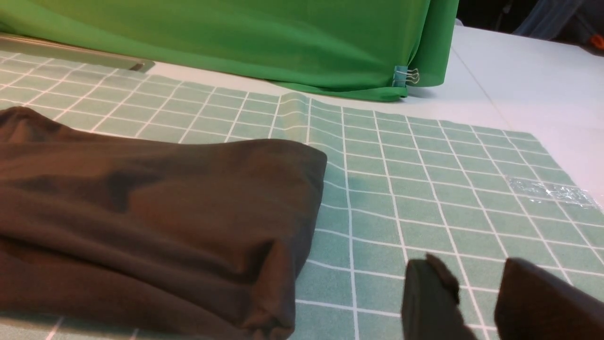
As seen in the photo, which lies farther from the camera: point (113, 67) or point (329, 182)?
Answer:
point (113, 67)
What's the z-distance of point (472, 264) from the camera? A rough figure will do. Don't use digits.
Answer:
thirty-seven centimetres
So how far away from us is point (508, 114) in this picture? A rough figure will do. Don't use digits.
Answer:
sixty-six centimetres
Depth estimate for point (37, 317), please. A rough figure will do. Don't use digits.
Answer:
twenty-seven centimetres
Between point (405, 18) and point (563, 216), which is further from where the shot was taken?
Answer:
point (405, 18)
